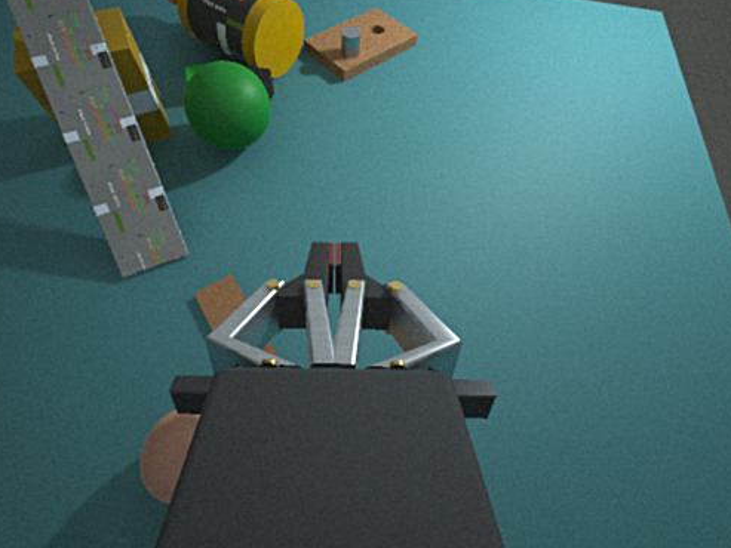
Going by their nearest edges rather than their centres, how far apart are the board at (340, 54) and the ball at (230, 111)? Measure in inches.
3.7
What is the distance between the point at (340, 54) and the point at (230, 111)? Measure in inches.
6.4
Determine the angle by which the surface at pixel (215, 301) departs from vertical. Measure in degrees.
90
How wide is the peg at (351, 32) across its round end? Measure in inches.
0.7
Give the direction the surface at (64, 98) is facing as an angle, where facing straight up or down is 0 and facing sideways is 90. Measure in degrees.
34
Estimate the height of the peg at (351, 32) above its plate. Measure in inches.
0.8
